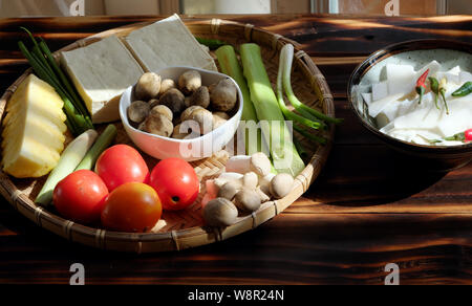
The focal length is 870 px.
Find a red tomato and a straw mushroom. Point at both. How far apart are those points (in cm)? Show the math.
Red tomato: pixel (132, 209), depth ≈ 76.8 cm
Straw mushroom: pixel (250, 165), depth ≈ 82.4 cm
Offset across the image ≈ 11.1 cm
Depth offset = 82.4 - 76.8 = 5.6 cm
Total distance = sqrt(offset across the image^2 + depth offset^2) = sqrt(11.1^2 + 5.6^2) = 12.4 cm
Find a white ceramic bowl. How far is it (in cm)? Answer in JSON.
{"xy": [185, 145], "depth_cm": 83.6}
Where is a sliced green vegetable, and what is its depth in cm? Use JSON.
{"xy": [270, 112], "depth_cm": 89.6}
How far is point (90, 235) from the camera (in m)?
0.771
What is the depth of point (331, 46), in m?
1.015
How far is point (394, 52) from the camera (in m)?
0.896
